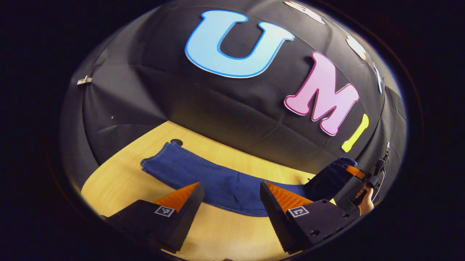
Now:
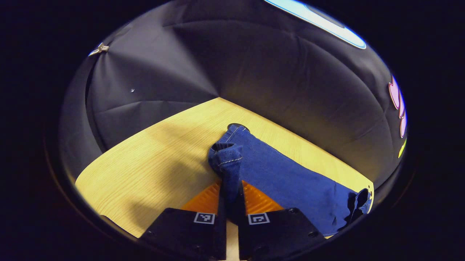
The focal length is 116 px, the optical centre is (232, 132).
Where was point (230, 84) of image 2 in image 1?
[172, 112]
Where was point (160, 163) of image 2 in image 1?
[138, 159]
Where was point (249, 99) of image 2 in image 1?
[184, 121]
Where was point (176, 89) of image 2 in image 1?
[141, 116]
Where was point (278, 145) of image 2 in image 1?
[198, 150]
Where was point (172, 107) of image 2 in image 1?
[139, 128]
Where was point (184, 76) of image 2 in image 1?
[145, 108]
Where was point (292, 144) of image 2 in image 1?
[211, 148]
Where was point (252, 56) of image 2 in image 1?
[181, 96]
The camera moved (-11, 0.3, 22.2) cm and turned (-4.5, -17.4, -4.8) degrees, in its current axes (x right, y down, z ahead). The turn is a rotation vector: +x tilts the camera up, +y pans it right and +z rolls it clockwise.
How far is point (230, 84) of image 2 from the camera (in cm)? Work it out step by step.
Match in image 1: (172, 112)
Lens distortion: too large to triangulate
Estimated depth ≈ 33.7 cm
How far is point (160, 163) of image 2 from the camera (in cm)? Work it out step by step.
Match in image 1: (138, 159)
Lens distortion: too large to triangulate
Estimated depth ≈ 13.5 cm
